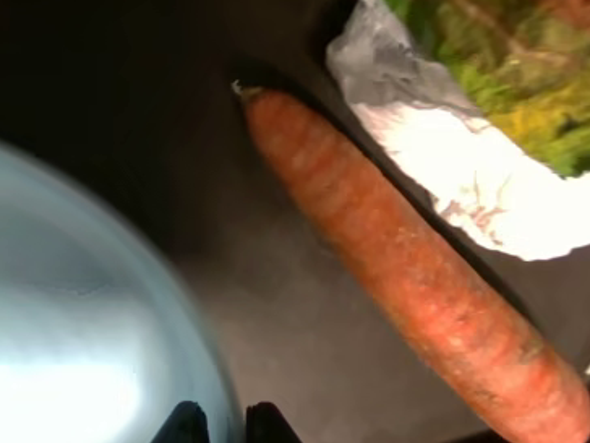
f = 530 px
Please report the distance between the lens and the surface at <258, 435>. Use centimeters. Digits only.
7.7
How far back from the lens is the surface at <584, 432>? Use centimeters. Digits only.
14.8
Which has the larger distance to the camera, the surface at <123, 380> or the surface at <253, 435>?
surface at <123, 380>
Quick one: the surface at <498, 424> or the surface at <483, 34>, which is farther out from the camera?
surface at <498, 424>
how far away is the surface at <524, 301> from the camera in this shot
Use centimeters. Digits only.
16.7
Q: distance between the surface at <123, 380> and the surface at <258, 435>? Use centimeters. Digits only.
4.9
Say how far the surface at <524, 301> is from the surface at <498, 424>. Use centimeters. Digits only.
3.9
